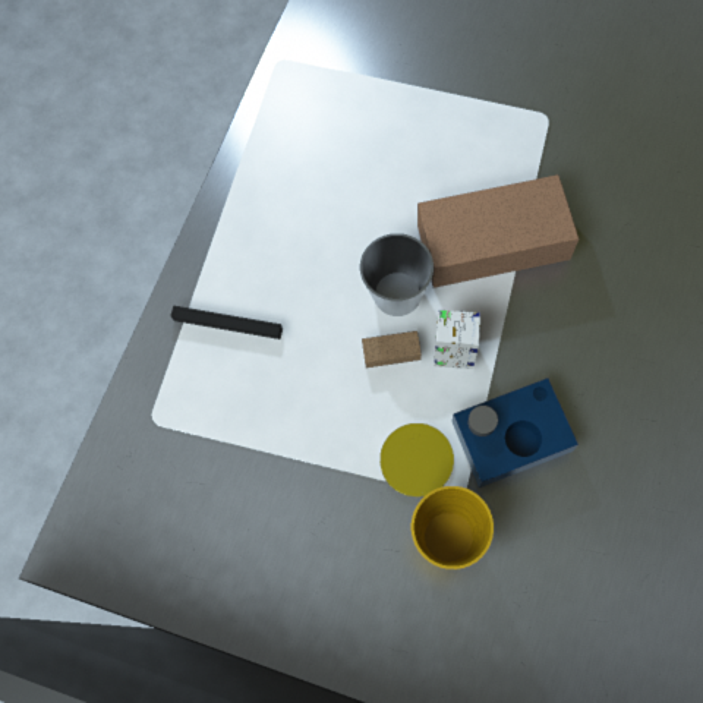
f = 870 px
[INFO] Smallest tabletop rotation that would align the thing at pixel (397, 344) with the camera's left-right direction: 8°
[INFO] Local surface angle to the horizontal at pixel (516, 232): 0°
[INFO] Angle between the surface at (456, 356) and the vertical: 0°
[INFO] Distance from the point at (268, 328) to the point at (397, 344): 6.2 inches
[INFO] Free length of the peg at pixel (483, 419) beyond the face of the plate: 0.6 inches
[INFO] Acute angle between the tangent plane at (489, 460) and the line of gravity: 90°
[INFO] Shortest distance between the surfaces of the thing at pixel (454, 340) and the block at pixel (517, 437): 2.0 inches
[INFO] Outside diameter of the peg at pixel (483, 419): 1.3 inches
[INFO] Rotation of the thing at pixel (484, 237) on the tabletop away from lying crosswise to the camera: 11°
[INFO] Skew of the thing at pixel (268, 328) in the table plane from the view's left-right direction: 12°
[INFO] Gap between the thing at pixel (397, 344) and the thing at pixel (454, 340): 0.6 inches
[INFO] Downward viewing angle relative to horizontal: 71°
